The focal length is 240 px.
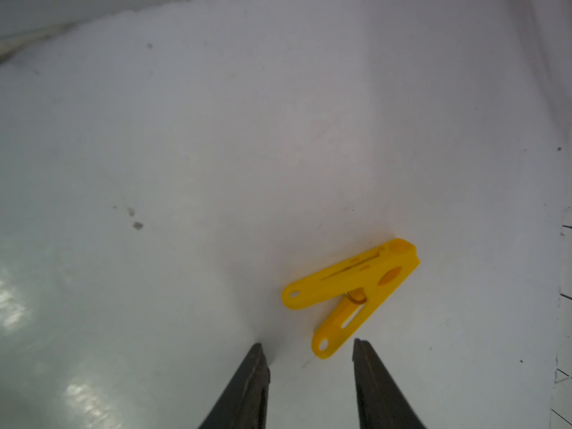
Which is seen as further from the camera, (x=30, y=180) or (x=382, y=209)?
(x=382, y=209)

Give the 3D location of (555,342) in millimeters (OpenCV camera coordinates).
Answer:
(239, 107, 196)

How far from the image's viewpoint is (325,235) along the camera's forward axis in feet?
0.330

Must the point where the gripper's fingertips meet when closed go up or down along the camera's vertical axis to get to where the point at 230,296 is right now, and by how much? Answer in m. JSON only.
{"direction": "up", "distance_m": 0.021}

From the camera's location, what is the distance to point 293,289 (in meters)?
0.098

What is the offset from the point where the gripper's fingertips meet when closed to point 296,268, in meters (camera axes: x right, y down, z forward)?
(-0.002, -0.030, 0.005)

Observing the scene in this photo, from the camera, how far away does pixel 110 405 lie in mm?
90

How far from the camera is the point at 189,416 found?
0.100m

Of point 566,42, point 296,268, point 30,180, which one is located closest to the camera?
point 30,180

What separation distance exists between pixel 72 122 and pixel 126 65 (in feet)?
0.069

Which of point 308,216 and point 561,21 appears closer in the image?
point 308,216

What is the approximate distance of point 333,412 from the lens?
12.4 centimetres

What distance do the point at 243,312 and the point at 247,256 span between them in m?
0.022

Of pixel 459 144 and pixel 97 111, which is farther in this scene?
pixel 459 144

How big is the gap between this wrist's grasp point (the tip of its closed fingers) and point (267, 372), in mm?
20

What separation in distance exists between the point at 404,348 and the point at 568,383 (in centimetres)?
21.7

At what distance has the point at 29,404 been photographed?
0.267 feet

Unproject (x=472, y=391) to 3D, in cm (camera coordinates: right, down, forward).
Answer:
(13.8, 12.2, 16.7)

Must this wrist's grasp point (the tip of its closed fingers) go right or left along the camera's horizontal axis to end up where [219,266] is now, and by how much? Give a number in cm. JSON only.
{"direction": "left", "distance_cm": 3.1}

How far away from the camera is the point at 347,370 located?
7.5cm

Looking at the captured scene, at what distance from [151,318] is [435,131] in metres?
0.138

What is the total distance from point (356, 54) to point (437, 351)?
161 mm

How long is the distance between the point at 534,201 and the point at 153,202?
0.212m

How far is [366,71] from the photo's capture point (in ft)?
0.298

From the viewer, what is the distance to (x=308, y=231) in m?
0.098

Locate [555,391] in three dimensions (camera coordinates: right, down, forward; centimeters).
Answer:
(26.4, 16.2, 21.5)

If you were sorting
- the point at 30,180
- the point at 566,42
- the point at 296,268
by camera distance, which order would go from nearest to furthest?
1. the point at 30,180
2. the point at 296,268
3. the point at 566,42
